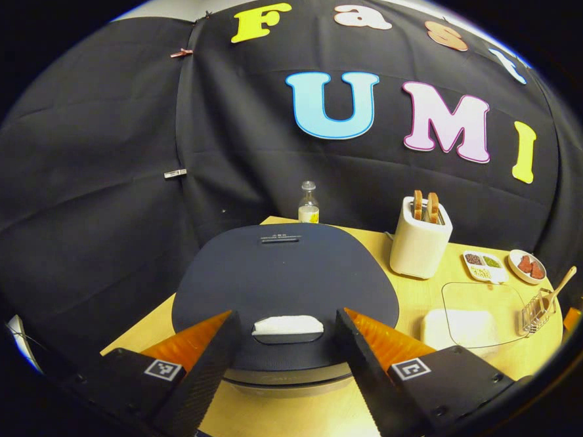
* **the surface at (x=220, y=348) z distance from camera:** 9.3 cm.
* **the surface at (x=411, y=306) depth from viewpoint:** 36.6 cm.
* **deeper object, the surface at (x=297, y=282) vs the surface at (x=317, y=254):** The surface at (x=317, y=254).
* **depth of the surface at (x=184, y=199):** 86.7 cm.
* **the surface at (x=269, y=100) distance from viewpoint:** 68.5 cm.
